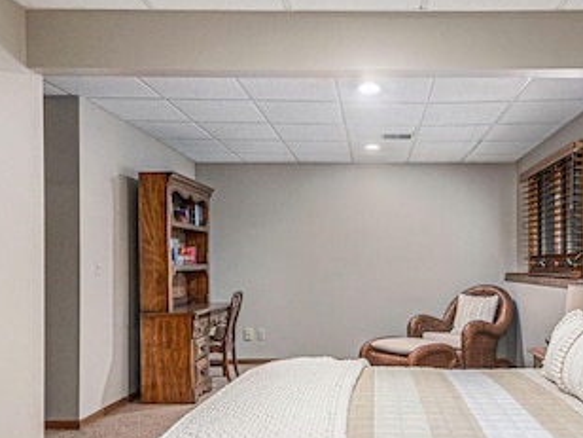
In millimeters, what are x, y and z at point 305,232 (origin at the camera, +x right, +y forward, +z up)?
(186, 7286, -161)

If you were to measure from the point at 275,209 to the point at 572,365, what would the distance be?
5.36 metres

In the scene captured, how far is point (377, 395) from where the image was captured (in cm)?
222

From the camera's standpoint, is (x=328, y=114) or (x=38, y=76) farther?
(x=328, y=114)

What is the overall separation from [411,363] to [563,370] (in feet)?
10.1

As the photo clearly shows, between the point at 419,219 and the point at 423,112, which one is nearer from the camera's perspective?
the point at 423,112

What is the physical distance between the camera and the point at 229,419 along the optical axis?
1.77 metres

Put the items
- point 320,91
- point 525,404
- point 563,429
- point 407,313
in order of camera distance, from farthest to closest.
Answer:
point 407,313 → point 320,91 → point 525,404 → point 563,429

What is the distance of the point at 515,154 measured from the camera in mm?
6407

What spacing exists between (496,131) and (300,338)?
3.32m

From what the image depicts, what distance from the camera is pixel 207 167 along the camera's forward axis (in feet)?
24.6

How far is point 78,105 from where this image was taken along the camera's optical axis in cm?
481

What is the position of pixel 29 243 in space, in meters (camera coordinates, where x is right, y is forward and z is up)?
(-1.24, 3.21, -0.13)

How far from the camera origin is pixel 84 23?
127 inches

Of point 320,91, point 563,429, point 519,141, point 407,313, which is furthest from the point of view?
point 407,313

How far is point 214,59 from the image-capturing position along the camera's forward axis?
3121 mm

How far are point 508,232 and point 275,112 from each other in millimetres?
3385

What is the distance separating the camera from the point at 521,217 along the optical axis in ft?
21.7

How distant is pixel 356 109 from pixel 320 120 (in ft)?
1.54

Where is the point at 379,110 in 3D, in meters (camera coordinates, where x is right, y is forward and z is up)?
(0.68, 4.79, 0.82)

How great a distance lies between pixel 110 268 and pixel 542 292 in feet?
11.8

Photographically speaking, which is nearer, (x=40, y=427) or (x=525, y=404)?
(x=525, y=404)

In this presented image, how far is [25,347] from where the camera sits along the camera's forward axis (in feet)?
10.3
